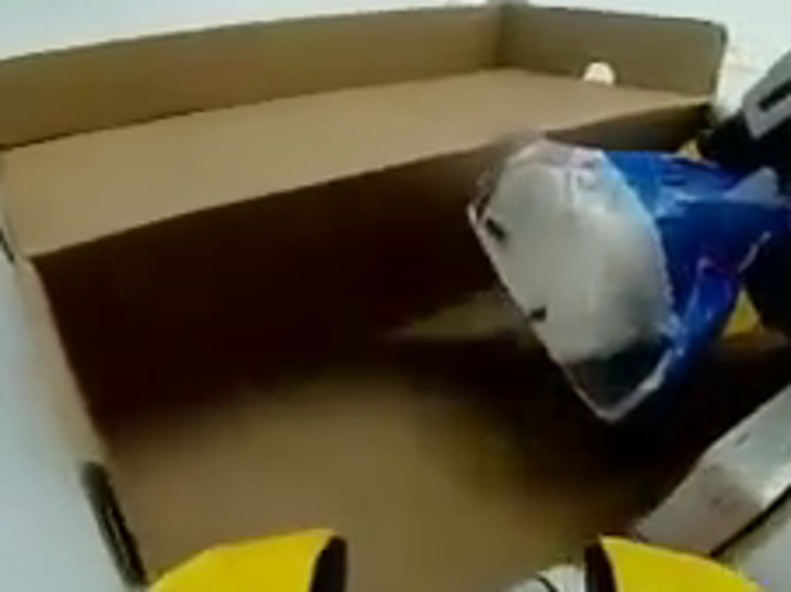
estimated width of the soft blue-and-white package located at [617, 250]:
3.3 inches
